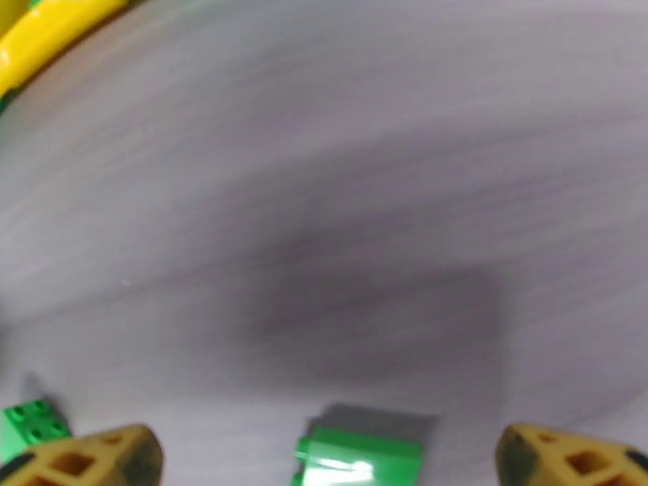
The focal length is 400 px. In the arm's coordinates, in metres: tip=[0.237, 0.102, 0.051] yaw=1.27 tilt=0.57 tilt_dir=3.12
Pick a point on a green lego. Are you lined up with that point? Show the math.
Green lego: at (361, 478)
Spot straight below the gripper: (359, 408)
Error right in the picture ≈ 0.002 m
Error up in the picture ≈ -0.021 m
Picture right, in the arm's axes = (cos(yaw), sin(yaw)) = (cos(1.27), sin(1.27)) = (0.296, 0.955)
Picture up, in the arm's axes = (-sin(yaw), cos(yaw)) = (-0.955, 0.296)
Move = error right · picture right + error up · picture up = 0.002 · (0.296, 0.955) + (-0.021) · (-0.955, 0.296) = (0.021, -0.004) m
New position = tip + move = (0.237, 0.102) + (0.021, -0.004) = (0.258, 0.098) m
Length of the move = √(0.021² + (-0.004)²) = 0.021 m
Lined up (within 0.02 m)? 0.021 ≥ 0.02, so no
